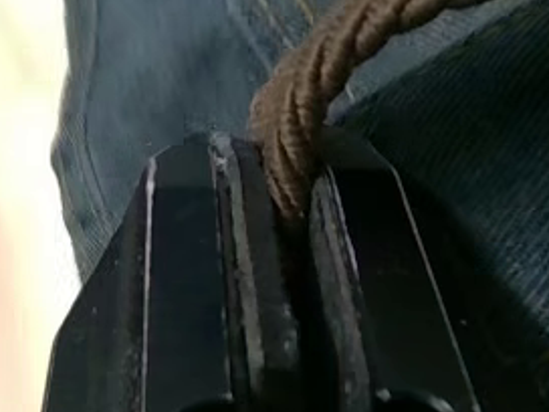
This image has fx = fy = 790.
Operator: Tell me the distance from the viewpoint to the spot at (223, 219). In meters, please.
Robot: 0.070
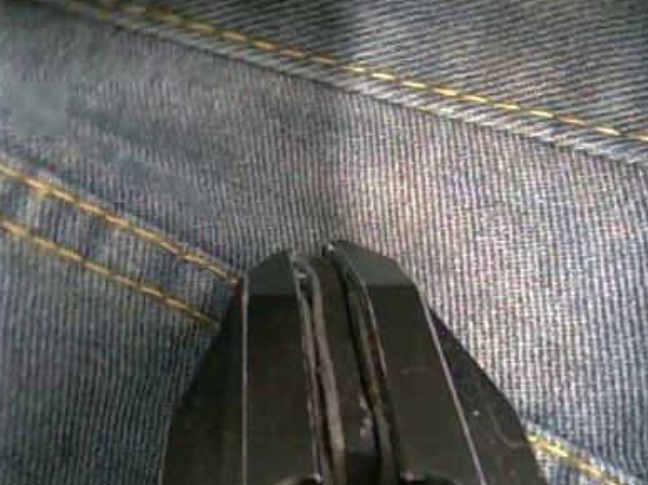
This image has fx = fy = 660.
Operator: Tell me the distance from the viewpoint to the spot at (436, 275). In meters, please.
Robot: 0.097
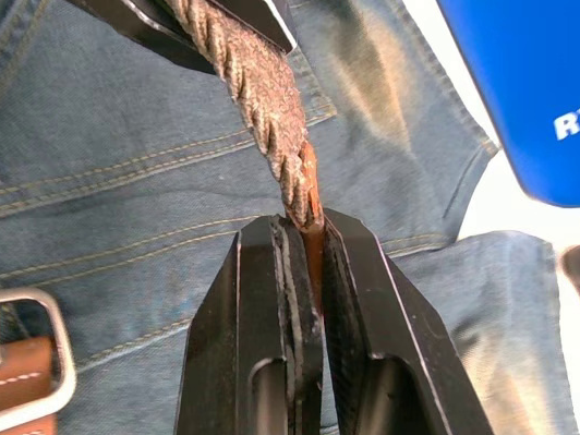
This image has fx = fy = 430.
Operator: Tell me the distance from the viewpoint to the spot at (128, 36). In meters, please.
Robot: 0.071
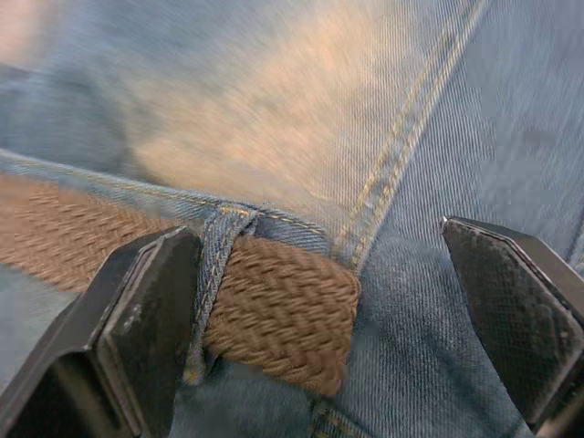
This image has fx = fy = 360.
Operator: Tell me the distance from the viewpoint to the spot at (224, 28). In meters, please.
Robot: 0.145
